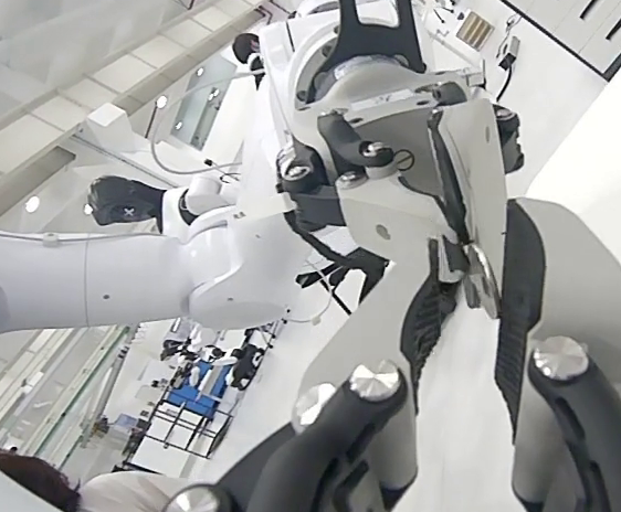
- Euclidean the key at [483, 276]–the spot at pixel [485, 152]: 4 centimeters
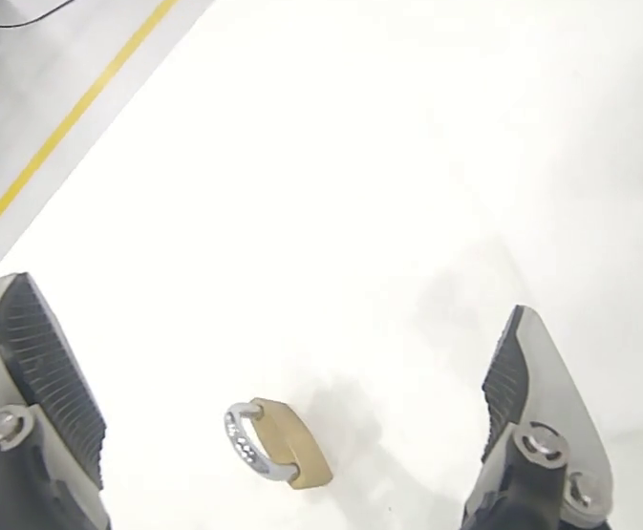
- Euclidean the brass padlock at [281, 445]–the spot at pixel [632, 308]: 16 centimeters
